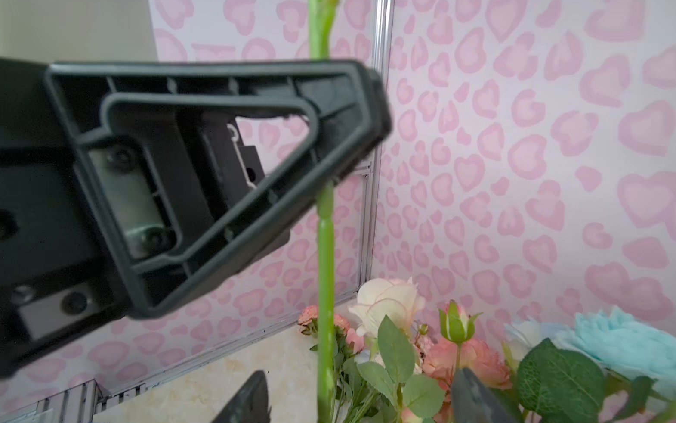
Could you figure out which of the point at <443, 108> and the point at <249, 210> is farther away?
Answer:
point at <443, 108>
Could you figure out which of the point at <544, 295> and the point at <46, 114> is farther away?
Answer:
point at <544, 295>
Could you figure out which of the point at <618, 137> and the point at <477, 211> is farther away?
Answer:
point at <477, 211>
